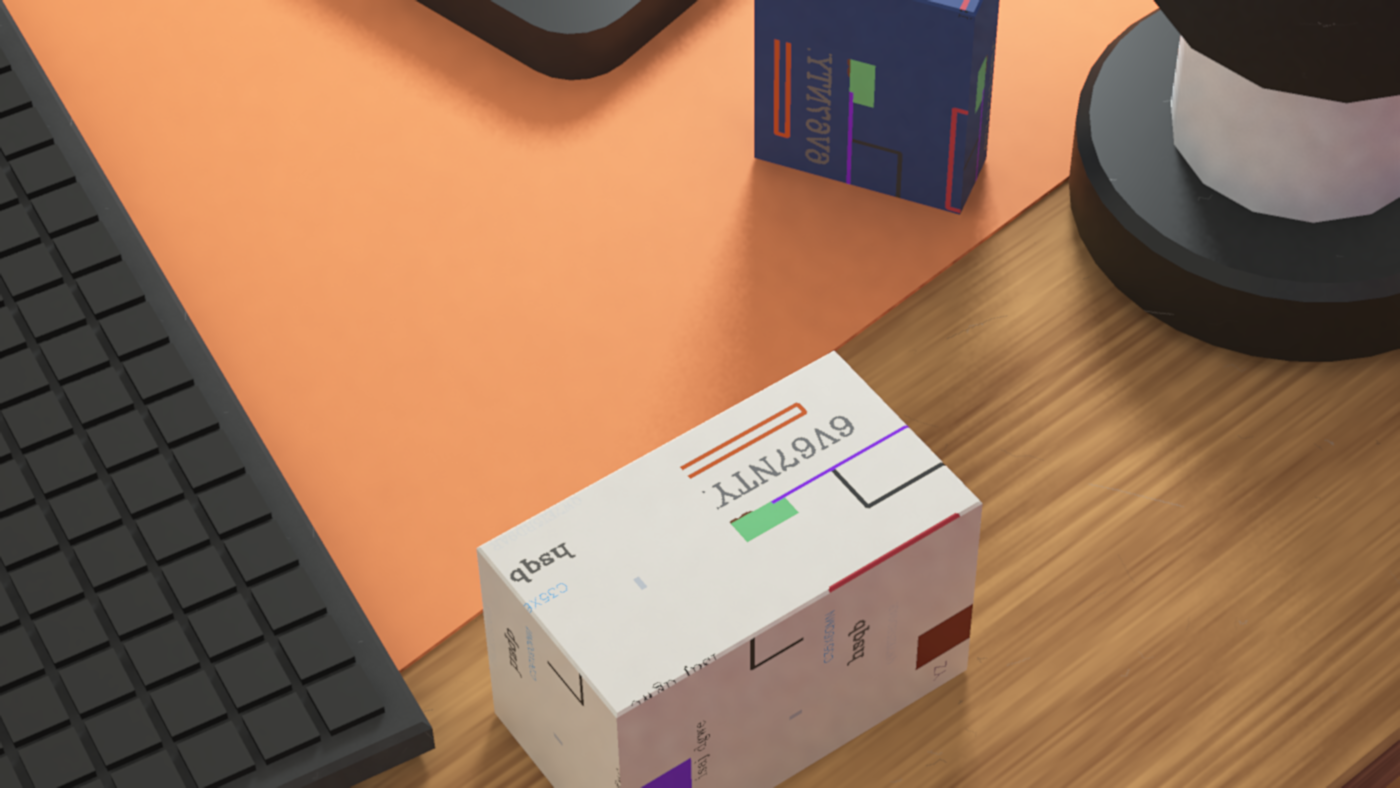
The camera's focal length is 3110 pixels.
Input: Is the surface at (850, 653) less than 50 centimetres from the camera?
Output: No.
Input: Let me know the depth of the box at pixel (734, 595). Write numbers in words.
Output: Seventy-nine centimetres.
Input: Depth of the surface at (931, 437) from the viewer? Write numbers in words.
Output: Ninety-two centimetres.
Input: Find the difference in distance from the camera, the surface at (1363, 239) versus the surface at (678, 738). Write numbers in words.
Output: Thirteen centimetres.
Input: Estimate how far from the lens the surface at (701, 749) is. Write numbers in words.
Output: Eighty centimetres.
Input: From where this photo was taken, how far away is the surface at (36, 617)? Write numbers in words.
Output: Eighty-six centimetres.
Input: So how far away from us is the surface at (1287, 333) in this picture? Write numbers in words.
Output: Ninety-two centimetres.
